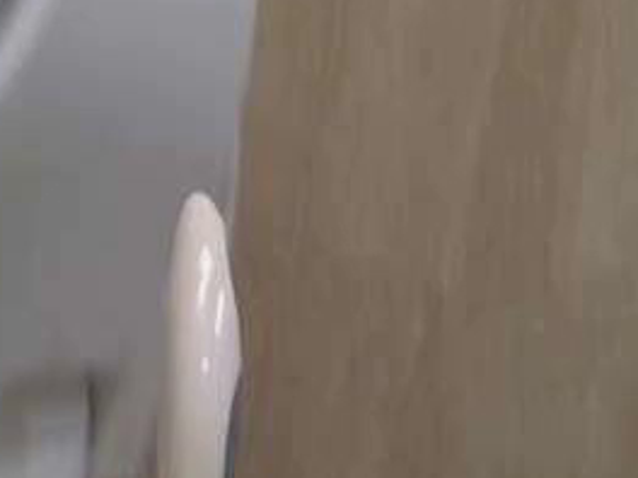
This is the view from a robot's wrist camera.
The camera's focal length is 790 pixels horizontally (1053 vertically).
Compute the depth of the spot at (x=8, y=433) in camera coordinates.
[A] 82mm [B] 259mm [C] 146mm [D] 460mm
[B]
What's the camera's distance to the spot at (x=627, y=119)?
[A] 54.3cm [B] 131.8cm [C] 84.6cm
[A]
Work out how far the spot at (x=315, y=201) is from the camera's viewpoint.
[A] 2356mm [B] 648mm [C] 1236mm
[B]
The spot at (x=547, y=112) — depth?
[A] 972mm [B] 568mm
[B]
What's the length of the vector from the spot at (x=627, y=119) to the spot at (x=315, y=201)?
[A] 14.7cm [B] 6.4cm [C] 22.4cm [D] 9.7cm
[C]
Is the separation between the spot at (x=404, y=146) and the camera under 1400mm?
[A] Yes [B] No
[A]
